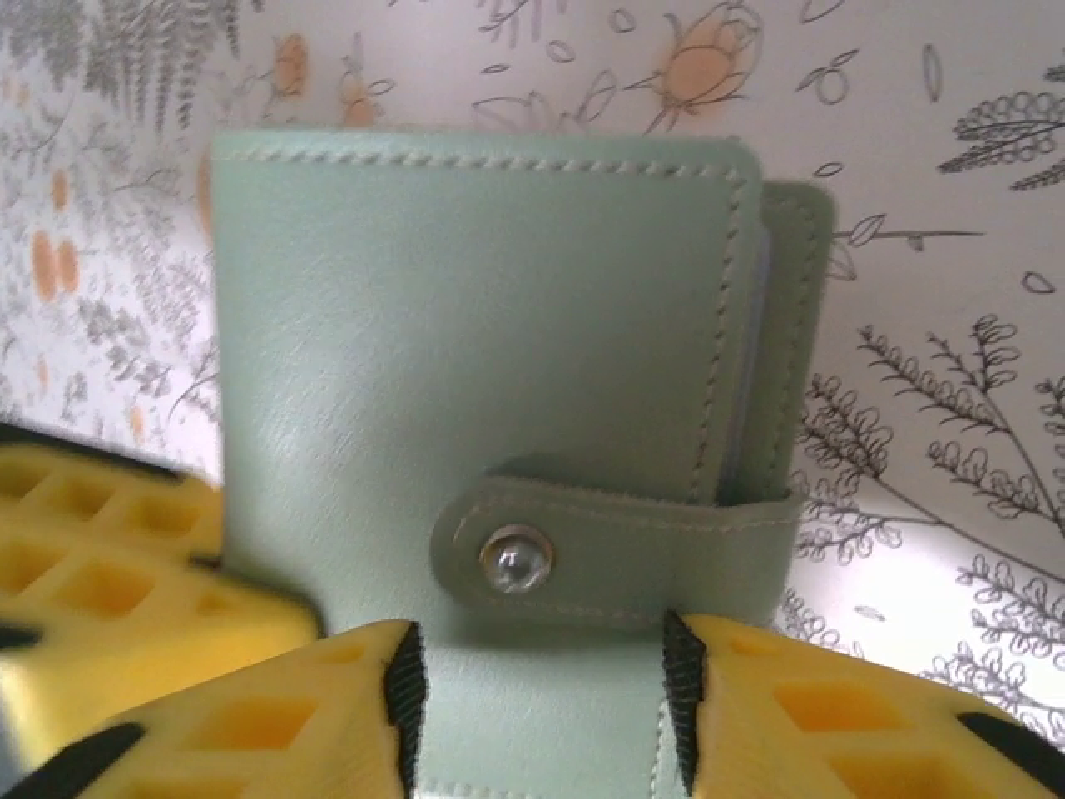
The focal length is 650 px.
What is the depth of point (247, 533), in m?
0.101
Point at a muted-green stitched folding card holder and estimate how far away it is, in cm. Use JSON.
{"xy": [516, 357], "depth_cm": 8.5}
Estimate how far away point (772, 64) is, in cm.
11.4
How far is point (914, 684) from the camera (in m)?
0.067
